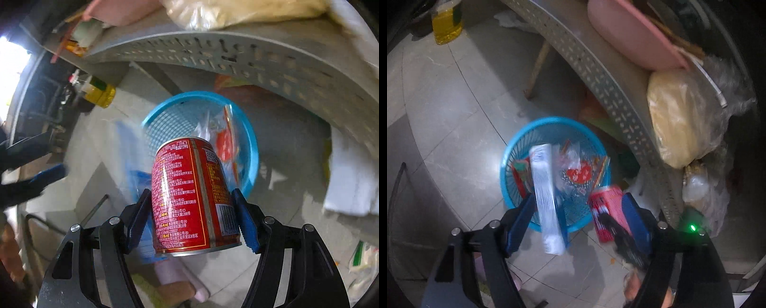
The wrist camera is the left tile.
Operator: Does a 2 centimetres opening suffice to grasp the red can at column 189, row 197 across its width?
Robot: no
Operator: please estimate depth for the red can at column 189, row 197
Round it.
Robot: 9 centimetres
